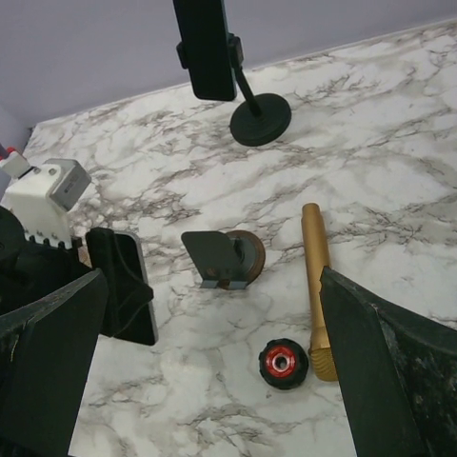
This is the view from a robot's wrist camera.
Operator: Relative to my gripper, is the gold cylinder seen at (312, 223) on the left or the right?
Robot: Right
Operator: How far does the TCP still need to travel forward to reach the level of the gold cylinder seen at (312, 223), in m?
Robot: ~0.254 metres
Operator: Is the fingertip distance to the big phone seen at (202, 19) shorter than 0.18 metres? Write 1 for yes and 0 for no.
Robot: 0
